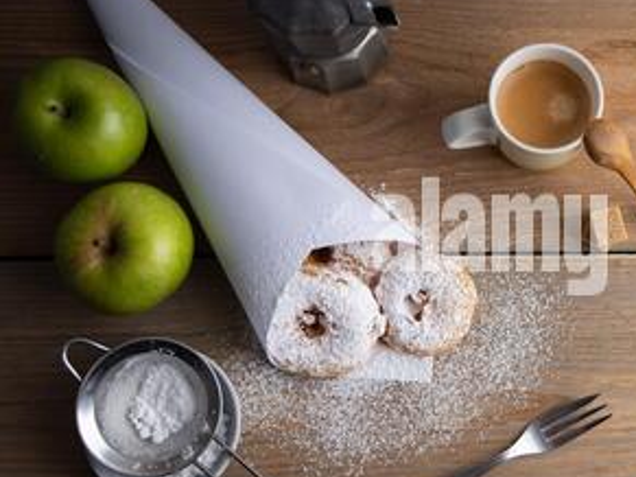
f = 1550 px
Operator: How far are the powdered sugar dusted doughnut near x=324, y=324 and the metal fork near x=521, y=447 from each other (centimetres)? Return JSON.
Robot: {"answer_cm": 12.7}
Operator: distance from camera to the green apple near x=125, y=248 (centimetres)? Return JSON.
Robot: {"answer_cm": 80.6}
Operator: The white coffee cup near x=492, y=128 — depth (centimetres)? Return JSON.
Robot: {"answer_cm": 84.4}
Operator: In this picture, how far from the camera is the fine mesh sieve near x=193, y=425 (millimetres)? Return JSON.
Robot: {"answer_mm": 835}
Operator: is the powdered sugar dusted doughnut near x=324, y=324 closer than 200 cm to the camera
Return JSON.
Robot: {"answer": true}
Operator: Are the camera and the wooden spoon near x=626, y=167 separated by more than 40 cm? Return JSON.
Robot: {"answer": true}
